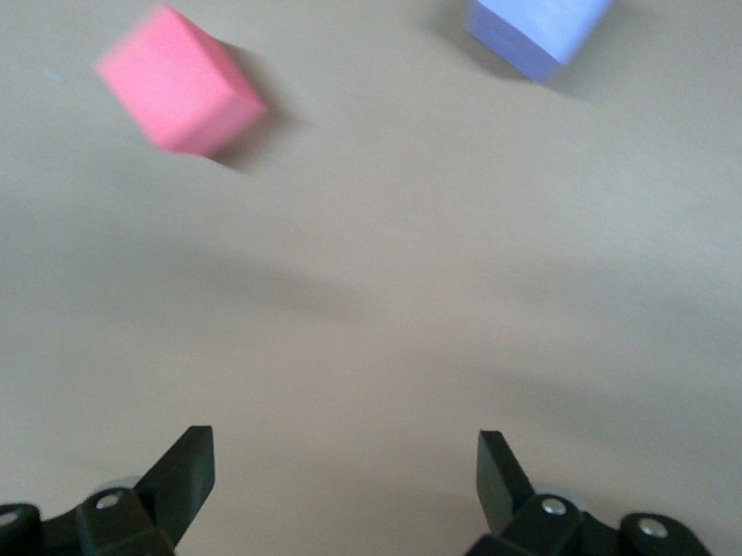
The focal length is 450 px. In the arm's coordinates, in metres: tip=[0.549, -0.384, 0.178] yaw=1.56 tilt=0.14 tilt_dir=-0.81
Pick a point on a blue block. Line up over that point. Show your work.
Blue block: at (537, 35)
Spot straight below the gripper: (385, 319)
Offset right in the picture ~ 0.091 m
Offset up in the picture ~ 0.176 m
Picture right, in the arm's axes = (cos(yaw), sin(yaw)) = (cos(1.56), sin(1.56)) = (0.011, 1.000)
Picture up, in the arm's axes = (-sin(yaw), cos(yaw)) = (-1.000, 0.011)
Move = offset right * picture right + offset up * picture up = 0.091 * (0.011, 1.000) + 0.176 * (-1.000, 0.011) = (-0.175, 0.093) m
New position = tip + move = (0.549, -0.384) + (-0.175, 0.093) = (0.374, -0.291) m
Length of the move = sqrt((-0.175)**2 + 0.093**2) = 0.198 m
Already lined up (within 0.02 m)? 0.198 >= 0.02, so no
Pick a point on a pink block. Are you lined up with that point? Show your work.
Pink block: at (171, 74)
Spot straight below the gripper: (385, 319)
Offset right in the picture ~ -0.120 m
Offset up in the picture ~ 0.167 m
Picture right, in the arm's axes = (cos(yaw), sin(yaw)) = (cos(1.56), sin(1.56)) = (0.011, 1.000)
Picture up, in the arm's axes = (-sin(yaw), cos(yaw)) = (-1.000, 0.011)
Move = offset right * picture right + offset up * picture up = -0.120 * (0.011, 1.000) + 0.167 * (-1.000, 0.011) = (-0.168, -0.118) m
New position = tip + move = (0.549, -0.384) + (-0.168, -0.118) = (0.381, -0.502) m
Length of the move = sqrt((-0.168)**2 + (-0.118)**2) = 0.205 m
Lined up (within 0.02 m)? 0.205 >= 0.02, so no
